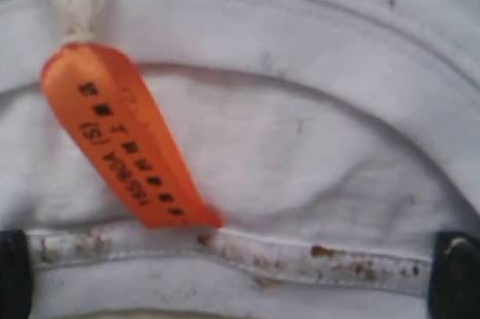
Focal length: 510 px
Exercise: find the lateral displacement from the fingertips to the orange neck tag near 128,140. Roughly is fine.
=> 2 cm left.
